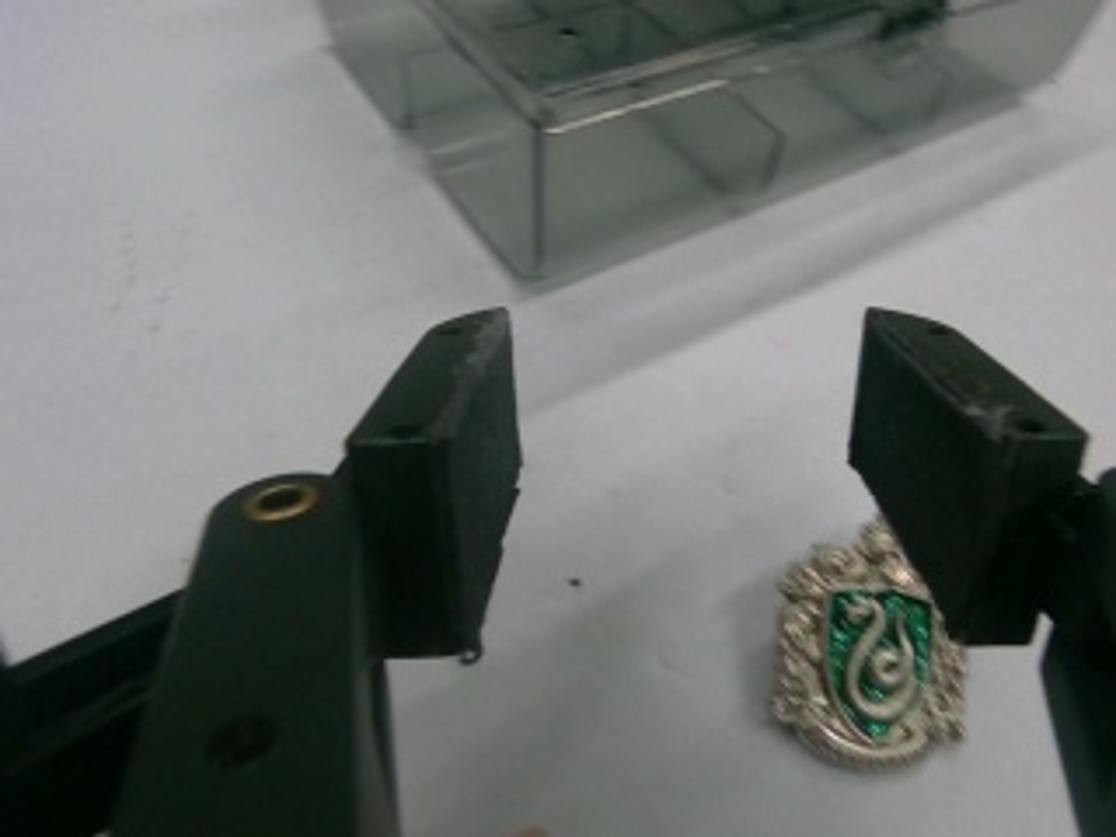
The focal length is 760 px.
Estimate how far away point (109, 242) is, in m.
0.161
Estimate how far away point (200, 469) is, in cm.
13.4
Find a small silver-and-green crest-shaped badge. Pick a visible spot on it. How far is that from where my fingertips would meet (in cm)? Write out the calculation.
Where the fingertips would meet: pixel (682, 386), depth ≈ 10.8 cm
Small silver-and-green crest-shaped badge: pixel (870, 664), depth ≈ 12.1 cm
Forward = object depth − fingertip depth = 12.1 − 10.8 = 1.3 cm
Right of the fingertips ≈ 3.1 cm
Down from the fingertips ≈ 4.4 cm
Distance = √(forward² + right² + down²) = √(1.3² + 3.1² + 4.4²) = 5.5 cm
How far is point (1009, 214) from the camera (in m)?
0.208
